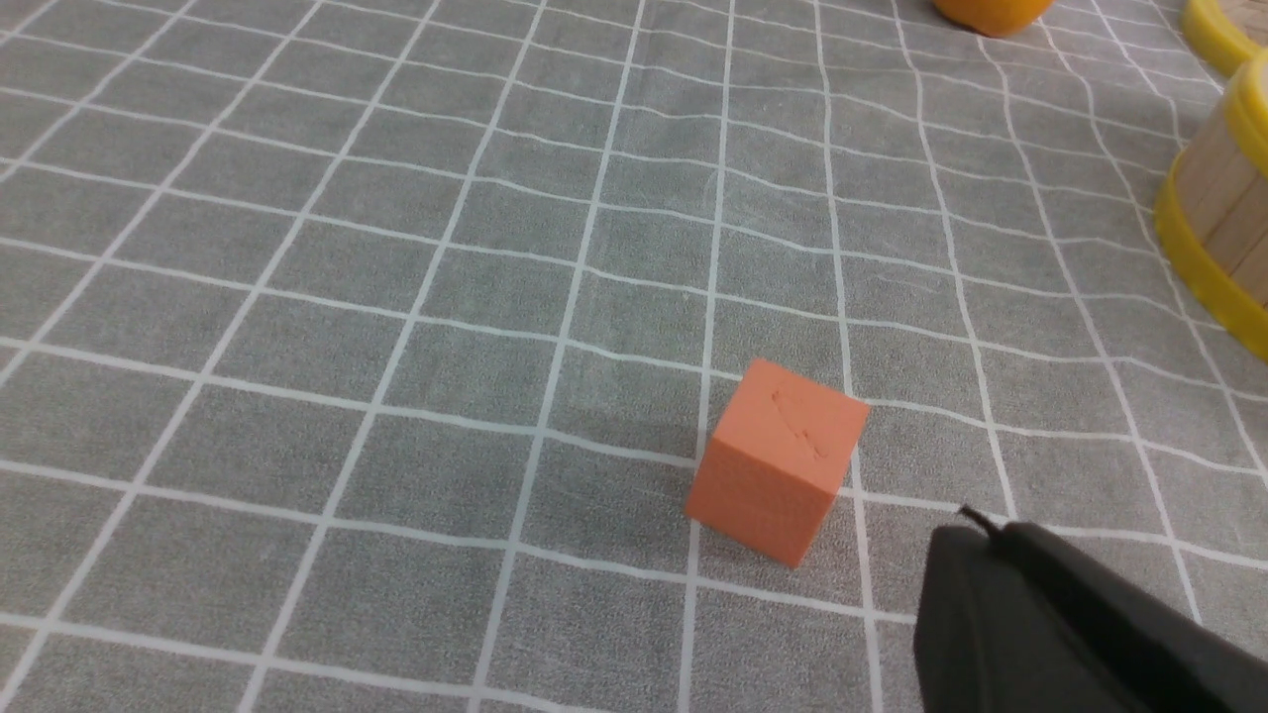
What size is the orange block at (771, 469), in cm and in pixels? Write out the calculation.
Actual size ≈ 5.0 cm
Edge pixels: (737, 540), (814, 382)
Size in pixels = √((814 − 737)² + (540 − 382)²) = 176 px
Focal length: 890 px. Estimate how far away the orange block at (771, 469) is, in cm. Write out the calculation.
Depth = focal length × actual size / size in pixels = 890 × 5.0 / 176 = 25.3 cm
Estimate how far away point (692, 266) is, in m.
0.351
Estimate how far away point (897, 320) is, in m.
0.351
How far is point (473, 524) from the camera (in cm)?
24.9
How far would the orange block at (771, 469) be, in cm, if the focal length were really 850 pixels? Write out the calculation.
Depth = focal length × actual size / size in pixels = 850 × 5.0 / 176 = 24.1 cm
